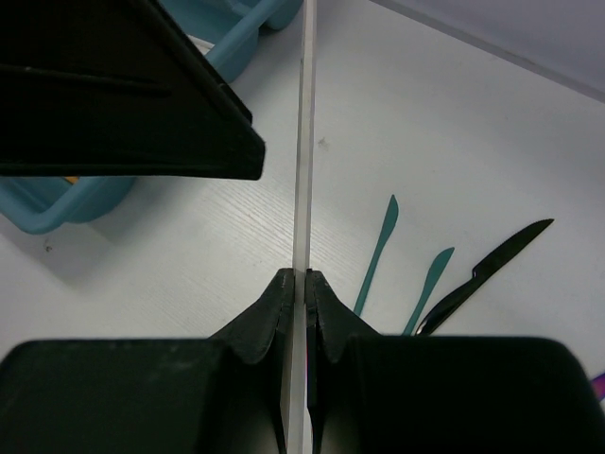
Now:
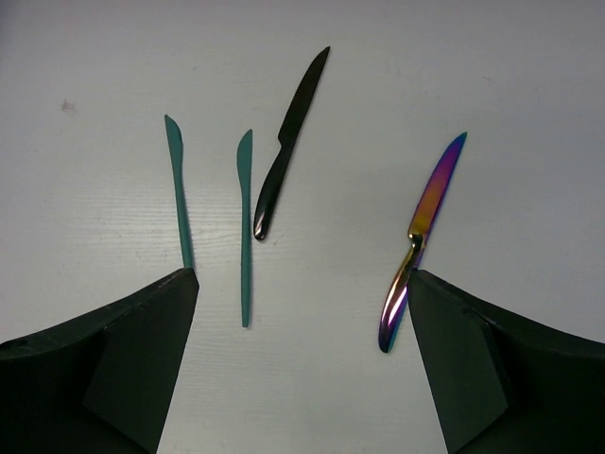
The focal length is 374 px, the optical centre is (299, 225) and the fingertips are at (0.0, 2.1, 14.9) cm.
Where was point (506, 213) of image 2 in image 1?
out of view
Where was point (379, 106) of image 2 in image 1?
[570, 294]
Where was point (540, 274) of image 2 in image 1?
out of view
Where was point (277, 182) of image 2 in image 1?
[451, 305]
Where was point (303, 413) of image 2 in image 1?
out of view
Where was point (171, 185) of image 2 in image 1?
[370, 252]
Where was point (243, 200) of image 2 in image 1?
[420, 301]
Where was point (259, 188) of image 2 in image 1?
[437, 300]
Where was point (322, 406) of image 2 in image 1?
out of view
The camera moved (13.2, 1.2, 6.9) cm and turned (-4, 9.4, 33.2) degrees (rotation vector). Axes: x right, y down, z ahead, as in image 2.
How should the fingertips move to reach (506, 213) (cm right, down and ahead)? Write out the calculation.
Same point in image 1: out of view, so can't triangulate
Estimated depth ~ 32.6 cm
Right of the camera ~ 18.3 cm
Down from the camera ~ -1.1 cm
Offset = (right, down, depth) - fingertips = (18.3, -1.1, 32.6) - (0.0, 2.1, 14.9) = (18.3, -3.2, 17.7) cm
If I closed now, would that point be between the fingertips? no
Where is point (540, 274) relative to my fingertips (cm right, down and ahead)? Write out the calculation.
Same point in image 1: out of view, so can't triangulate
Estimated depth ~ 31.0 cm
Right of the camera ~ 20.3 cm
Down from the camera ~ 4.1 cm
Offset = (right, down, depth) - fingertips = (20.3, 4.1, 31.0) - (0.0, 2.1, 14.9) = (20.3, 2.0, 16.1) cm
If I closed now, would that point be between the fingertips? no
